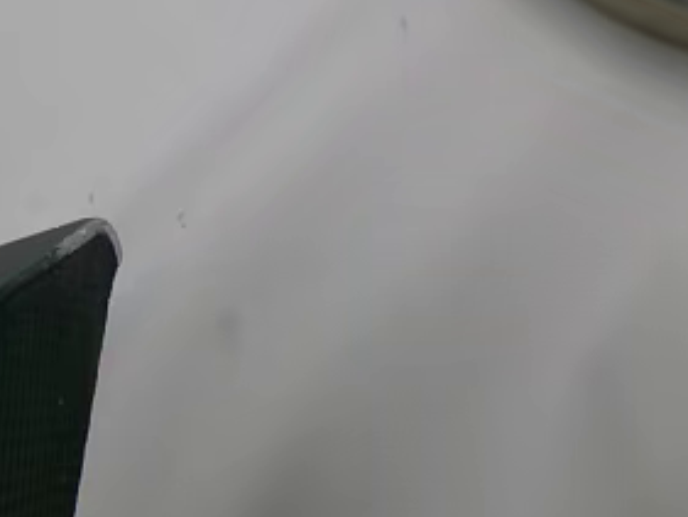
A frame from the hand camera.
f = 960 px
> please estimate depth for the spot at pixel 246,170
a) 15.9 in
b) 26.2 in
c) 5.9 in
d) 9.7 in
c) 5.9 in
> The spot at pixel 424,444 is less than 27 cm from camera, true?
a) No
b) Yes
b) Yes
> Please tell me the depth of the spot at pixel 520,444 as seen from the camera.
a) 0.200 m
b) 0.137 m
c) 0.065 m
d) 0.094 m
b) 0.137 m
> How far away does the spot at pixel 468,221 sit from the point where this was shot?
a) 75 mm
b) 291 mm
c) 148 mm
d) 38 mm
c) 148 mm
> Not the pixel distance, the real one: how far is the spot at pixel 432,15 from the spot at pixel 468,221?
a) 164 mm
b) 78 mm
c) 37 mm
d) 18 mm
c) 37 mm
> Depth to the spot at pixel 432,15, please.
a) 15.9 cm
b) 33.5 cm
a) 15.9 cm
